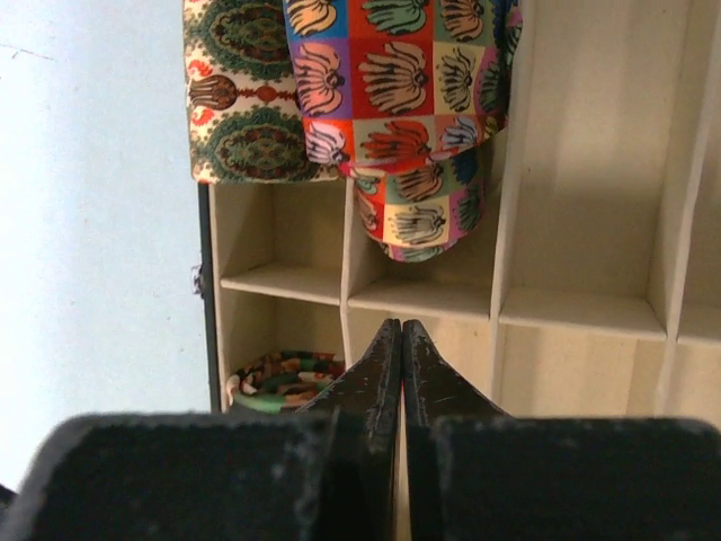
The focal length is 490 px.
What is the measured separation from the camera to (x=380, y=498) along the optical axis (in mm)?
54

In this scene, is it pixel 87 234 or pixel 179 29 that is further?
pixel 87 234

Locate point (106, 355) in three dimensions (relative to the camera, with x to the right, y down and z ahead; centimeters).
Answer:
(-15.7, 5.3, 31.5)

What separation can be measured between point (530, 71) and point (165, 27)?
18.4 centimetres

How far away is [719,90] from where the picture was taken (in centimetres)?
16.4

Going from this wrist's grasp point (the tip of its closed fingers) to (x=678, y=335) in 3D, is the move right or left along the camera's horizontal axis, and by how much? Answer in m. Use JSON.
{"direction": "right", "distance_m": 0.091}

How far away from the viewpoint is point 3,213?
32.3 cm

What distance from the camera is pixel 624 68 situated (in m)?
0.175

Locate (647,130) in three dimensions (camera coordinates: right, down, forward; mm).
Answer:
(110, -54, 176)

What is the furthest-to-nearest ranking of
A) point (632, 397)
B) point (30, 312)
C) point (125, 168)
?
point (30, 312)
point (125, 168)
point (632, 397)

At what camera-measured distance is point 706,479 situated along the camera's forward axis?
0.029 metres

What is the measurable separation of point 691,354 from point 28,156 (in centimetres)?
36.7

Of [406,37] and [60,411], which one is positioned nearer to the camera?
[406,37]

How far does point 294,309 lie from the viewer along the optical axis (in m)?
0.244

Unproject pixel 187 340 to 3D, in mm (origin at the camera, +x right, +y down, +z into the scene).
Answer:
(-98, 40, 288)

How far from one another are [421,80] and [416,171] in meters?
0.032

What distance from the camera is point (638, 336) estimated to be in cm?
15.2

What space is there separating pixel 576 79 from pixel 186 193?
0.650 ft

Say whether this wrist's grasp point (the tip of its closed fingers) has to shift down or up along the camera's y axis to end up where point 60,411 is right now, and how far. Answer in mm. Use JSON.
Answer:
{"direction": "down", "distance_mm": 77}

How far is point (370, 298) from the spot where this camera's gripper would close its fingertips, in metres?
0.044

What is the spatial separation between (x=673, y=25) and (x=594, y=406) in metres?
0.155

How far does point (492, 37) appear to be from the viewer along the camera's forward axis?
0.141m

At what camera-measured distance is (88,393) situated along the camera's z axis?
328 millimetres

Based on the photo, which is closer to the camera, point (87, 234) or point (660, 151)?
point (660, 151)

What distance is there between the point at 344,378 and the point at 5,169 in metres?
0.314

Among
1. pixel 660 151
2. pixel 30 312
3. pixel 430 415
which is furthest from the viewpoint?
pixel 30 312

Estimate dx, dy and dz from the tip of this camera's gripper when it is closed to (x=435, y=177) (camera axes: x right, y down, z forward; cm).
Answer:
(1.2, -4.9, 0.9)
